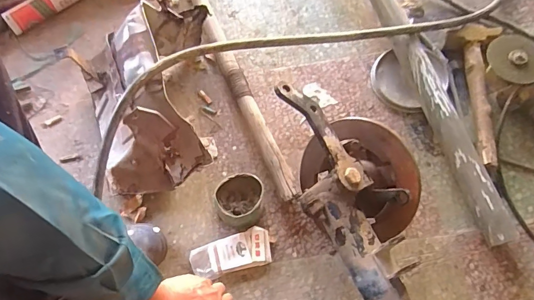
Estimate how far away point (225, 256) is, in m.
0.656
